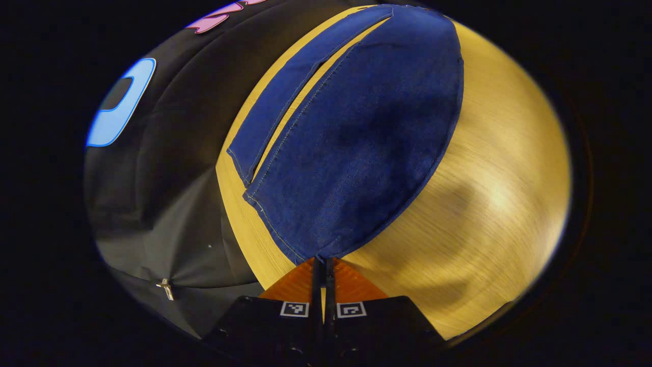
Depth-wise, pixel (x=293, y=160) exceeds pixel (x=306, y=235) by 3.5 cm.
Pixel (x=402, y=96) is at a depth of 12.5 cm.
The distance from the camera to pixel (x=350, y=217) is 14.4 cm.
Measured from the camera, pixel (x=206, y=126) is 37.4 cm away.
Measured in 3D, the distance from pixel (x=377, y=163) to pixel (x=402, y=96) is 8.4 cm.
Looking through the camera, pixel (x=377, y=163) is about 13.7 cm away.
